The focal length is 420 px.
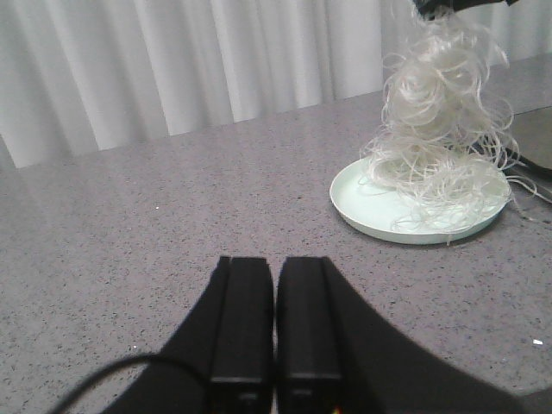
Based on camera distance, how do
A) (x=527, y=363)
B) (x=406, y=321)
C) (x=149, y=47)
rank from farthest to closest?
(x=149, y=47) → (x=406, y=321) → (x=527, y=363)

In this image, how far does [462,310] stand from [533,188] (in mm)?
193

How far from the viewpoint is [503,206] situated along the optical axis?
41.0 centimetres

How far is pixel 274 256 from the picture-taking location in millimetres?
433

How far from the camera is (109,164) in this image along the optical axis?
0.74m

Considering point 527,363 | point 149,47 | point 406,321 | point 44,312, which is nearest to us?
point 527,363

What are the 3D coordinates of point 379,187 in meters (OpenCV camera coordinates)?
(0.125, 0.000, 0.513)

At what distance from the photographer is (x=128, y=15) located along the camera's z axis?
0.73 metres

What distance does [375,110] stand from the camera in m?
0.76

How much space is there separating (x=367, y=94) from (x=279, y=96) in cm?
17.6

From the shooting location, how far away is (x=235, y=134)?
30.33 inches

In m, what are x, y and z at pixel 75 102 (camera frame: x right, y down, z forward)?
(-0.368, -0.156, 0.779)

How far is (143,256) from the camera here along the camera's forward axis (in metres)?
0.47

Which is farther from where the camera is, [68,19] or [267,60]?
[267,60]

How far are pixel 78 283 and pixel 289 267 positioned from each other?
41.1 centimetres

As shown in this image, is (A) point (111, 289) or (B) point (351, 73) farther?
(B) point (351, 73)

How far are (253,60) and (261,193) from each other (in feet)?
1.15

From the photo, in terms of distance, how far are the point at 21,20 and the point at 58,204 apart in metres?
0.33

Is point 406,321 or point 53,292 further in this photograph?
point 53,292

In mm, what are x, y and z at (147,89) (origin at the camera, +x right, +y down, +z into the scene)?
(-242, -184, 793)

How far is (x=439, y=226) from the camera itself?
0.43 metres

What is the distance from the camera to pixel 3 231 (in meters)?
0.58
